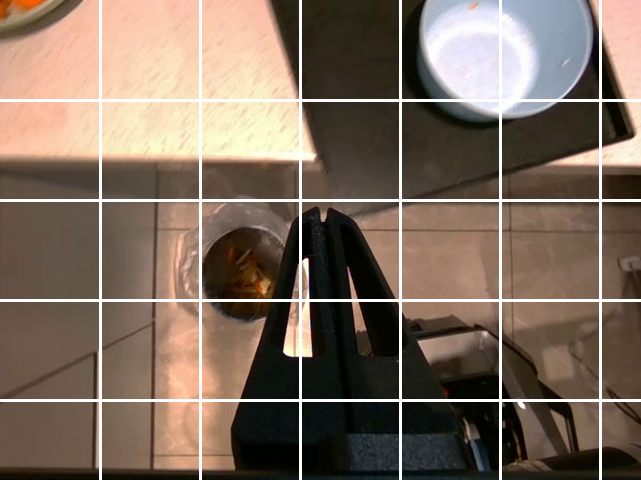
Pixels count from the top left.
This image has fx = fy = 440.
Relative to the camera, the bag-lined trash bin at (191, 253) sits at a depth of 81cm.
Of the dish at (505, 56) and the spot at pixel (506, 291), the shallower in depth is the dish at (505, 56).
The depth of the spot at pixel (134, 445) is 86cm.
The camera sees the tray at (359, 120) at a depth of 35cm.
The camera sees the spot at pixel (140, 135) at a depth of 33cm.
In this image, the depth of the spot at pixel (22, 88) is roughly 32cm.
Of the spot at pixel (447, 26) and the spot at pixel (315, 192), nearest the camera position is the spot at pixel (447, 26).
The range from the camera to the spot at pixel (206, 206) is 113cm.
